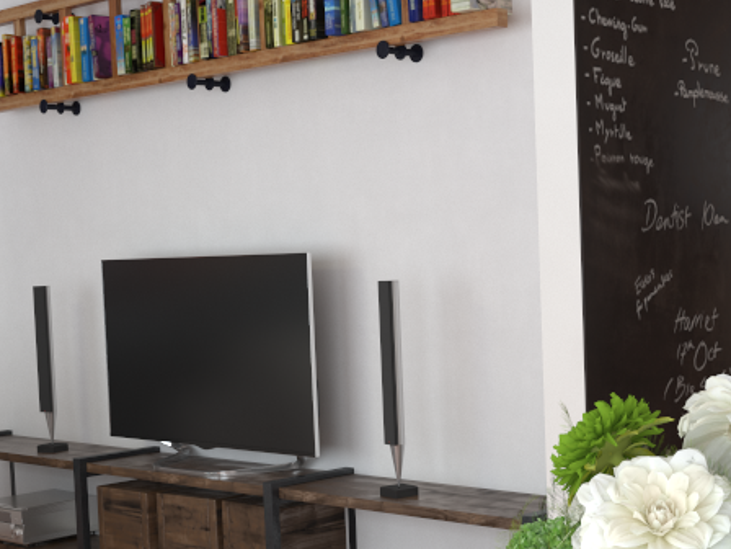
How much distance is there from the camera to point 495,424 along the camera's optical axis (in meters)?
4.62

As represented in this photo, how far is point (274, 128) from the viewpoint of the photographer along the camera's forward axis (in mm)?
5351

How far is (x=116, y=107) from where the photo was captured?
19.9 ft

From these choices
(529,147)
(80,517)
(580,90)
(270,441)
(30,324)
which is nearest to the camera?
(580,90)

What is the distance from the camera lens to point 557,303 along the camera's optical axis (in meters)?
3.73

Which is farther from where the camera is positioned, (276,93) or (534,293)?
(276,93)

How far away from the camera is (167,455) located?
5.84 meters

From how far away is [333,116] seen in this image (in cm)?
512

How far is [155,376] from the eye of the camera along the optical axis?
5.62 meters

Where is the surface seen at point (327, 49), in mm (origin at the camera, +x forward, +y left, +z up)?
(4903, 124, 747)

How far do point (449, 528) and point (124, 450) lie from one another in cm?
180

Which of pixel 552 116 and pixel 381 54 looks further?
pixel 381 54

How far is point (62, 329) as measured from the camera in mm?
6433

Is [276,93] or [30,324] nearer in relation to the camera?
[276,93]

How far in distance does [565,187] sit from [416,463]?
4.95ft

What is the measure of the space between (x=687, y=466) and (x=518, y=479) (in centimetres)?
372

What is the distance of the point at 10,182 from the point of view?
6681 mm

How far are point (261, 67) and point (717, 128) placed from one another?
70.0 inches

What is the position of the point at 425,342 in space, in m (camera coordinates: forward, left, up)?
(4.84, -0.20, -0.23)

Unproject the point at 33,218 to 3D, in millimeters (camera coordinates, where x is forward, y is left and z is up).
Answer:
(6558, 1459, 244)

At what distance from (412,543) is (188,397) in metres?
1.09

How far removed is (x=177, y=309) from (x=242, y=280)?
16.0 inches

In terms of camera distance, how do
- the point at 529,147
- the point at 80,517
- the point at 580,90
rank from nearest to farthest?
1. the point at 580,90
2. the point at 529,147
3. the point at 80,517
